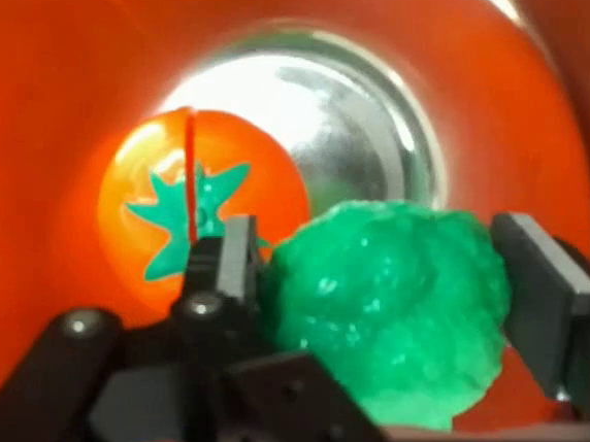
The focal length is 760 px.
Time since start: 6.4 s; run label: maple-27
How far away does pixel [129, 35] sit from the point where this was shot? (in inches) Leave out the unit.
8.4
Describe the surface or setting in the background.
The background is a glossy red-orange surface with a shiny, round silver area in it.
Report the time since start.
6.4 s
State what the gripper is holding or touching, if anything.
A bumpy green toy vegetable
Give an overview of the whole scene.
A black gripper has a bumpy green toy vegetable between its jaws. Behind it is a round orange-red toy tomato with a green leafy top and a red line down it. They are seen against a glossy red-orange background with a shiny silver circle.
